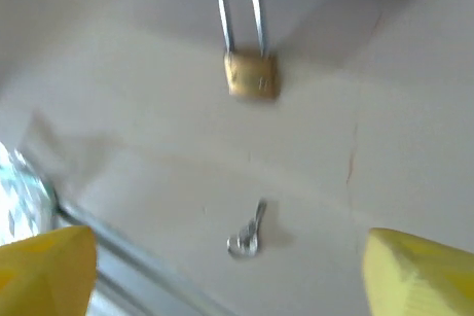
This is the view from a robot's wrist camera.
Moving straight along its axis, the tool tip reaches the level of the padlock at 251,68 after 13.7cm.
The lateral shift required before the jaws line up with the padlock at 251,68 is 1.2cm right.
